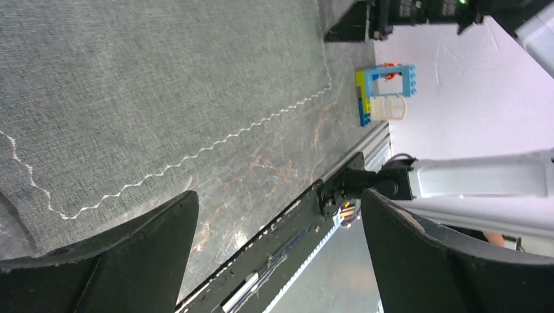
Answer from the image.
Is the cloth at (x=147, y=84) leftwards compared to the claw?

Yes

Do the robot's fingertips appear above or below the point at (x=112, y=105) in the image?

The robot's fingertips appear below the point at (x=112, y=105) in the image.

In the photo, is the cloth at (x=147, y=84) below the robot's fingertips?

No.

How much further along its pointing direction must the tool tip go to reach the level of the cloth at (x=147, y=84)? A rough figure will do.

The approach depth from the fingertips to the cloth at (x=147, y=84) is about 15 centimeters.

